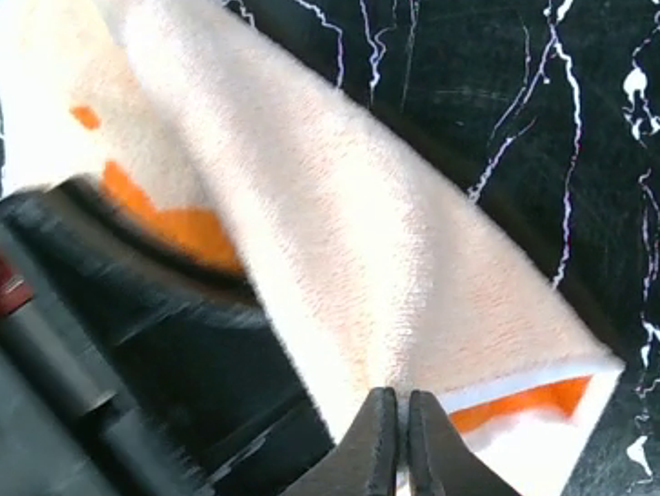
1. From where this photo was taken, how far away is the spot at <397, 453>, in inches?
5
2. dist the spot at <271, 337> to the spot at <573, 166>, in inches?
4
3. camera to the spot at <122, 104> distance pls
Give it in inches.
10
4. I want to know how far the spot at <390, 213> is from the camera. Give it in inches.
8
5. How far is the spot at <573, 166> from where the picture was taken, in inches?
8
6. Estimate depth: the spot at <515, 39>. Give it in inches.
8
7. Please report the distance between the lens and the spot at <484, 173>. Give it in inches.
8
